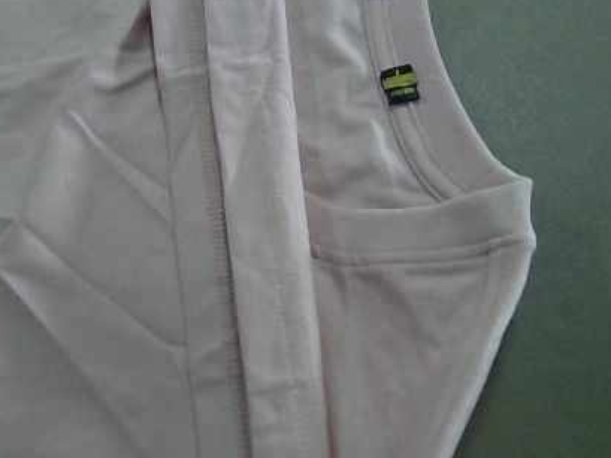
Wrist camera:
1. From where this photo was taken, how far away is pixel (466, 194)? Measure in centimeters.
About 22.3 cm from the camera.
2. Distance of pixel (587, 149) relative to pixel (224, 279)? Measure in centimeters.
That's roughly 13.2 cm.
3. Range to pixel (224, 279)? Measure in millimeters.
Somewhere near 225 mm.
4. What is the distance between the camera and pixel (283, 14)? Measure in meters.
0.262 m, roughly.
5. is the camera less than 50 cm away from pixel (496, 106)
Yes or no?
yes
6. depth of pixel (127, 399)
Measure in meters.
It's 0.215 m away.
